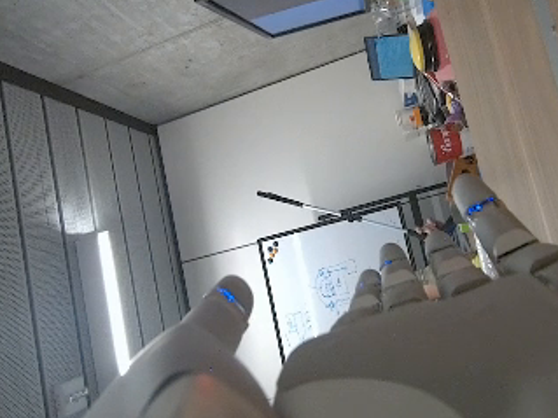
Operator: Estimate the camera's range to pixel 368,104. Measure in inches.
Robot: 92.3 in
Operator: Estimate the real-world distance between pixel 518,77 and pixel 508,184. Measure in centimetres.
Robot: 11.7 cm
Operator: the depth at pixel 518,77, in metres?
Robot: 0.290 m
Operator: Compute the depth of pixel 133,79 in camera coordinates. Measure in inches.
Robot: 82.1 in
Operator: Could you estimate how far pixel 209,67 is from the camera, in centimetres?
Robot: 213.0 cm
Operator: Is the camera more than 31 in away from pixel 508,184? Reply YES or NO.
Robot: NO
